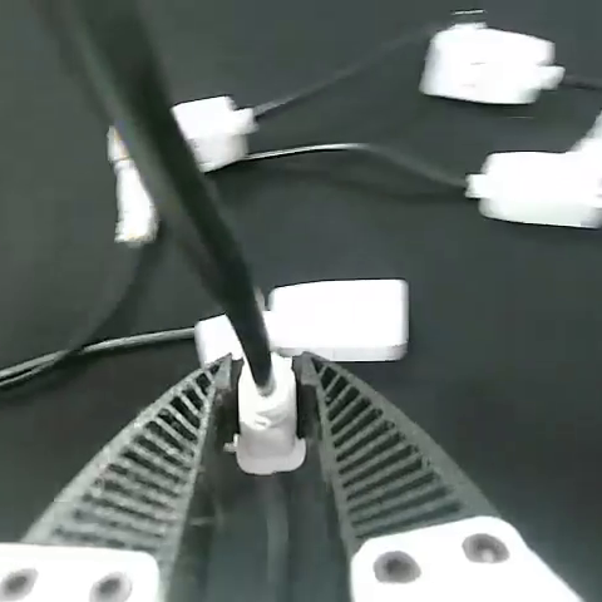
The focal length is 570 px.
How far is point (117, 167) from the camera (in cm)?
28.3
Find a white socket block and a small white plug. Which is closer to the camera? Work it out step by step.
White socket block: at (335, 321), depth: about 22.5 cm
Small white plug: at (265, 425), depth: about 12.2 cm
Compare the depths: 12.2 < 22.5
Closer to the camera: small white plug
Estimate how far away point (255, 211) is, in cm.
27.2
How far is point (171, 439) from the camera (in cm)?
10.3
